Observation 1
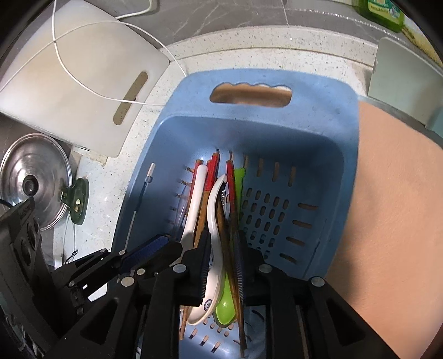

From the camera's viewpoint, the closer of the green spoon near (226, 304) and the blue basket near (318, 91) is the blue basket.
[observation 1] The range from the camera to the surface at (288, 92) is 11.2 cm.
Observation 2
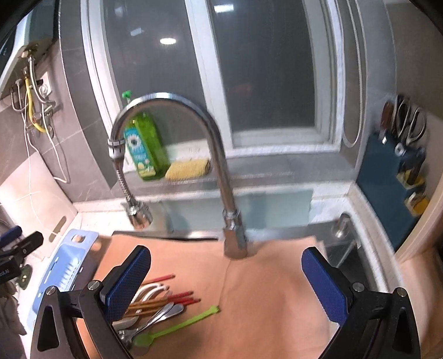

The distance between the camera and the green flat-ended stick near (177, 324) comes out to 22.6 cm.
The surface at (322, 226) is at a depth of 38.9 cm.
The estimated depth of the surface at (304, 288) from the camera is 24.6 cm.
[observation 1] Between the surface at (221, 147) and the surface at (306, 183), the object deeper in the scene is the surface at (221, 147).
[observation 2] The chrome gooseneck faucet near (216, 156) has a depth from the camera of 27.2 cm.
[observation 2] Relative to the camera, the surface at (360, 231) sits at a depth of 34.2 cm.
